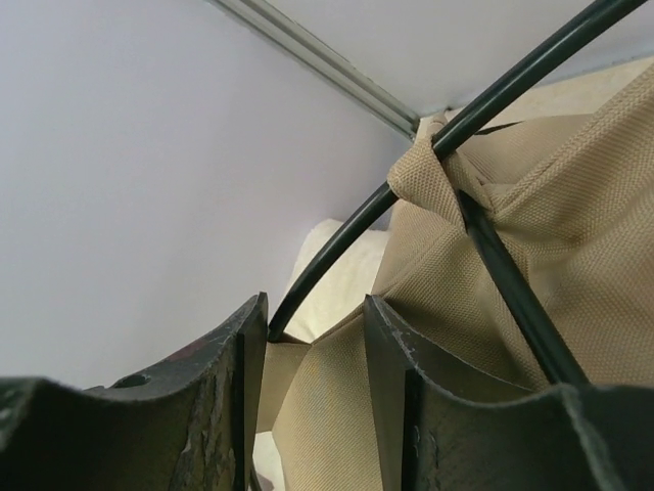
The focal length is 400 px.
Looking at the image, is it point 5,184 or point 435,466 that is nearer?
point 435,466

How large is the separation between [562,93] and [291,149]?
0.34 m

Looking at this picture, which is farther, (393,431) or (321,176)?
(321,176)

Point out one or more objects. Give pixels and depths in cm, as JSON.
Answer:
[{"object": "black pole", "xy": [491, 103], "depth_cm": 9.1}]

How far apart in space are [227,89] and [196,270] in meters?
0.24

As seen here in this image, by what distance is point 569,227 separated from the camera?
0.341ft

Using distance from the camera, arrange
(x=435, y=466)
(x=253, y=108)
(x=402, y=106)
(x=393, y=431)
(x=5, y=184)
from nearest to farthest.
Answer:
(x=435, y=466) → (x=393, y=431) → (x=5, y=184) → (x=253, y=108) → (x=402, y=106)

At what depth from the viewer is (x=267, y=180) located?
21.84 inches

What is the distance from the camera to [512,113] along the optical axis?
1.610ft

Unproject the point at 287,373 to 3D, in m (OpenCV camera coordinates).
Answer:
(-0.015, 0.049, 0.156)

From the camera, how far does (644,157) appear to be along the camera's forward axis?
90mm

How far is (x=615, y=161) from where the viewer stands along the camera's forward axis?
92 mm

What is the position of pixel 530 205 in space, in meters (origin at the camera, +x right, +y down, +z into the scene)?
(0.050, -0.011, 0.098)

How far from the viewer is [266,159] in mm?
551

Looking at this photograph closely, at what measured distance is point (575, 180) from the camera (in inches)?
3.71

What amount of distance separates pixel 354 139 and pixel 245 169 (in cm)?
18.7

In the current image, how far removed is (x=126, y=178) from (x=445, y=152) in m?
0.46

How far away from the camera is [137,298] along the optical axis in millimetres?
479
